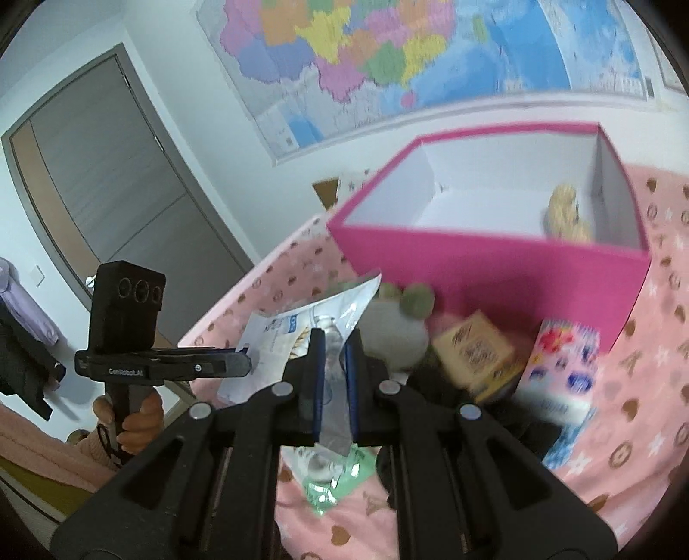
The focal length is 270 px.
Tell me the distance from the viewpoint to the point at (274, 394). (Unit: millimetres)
74 millimetres or so.
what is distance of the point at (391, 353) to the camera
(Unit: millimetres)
Estimated at 205 millimetres.
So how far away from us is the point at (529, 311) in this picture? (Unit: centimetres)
The depth is 17 centimetres.
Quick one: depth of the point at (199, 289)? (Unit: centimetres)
It's 129 centimetres away.
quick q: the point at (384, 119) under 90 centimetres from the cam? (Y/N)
Y
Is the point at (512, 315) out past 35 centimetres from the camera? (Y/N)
N
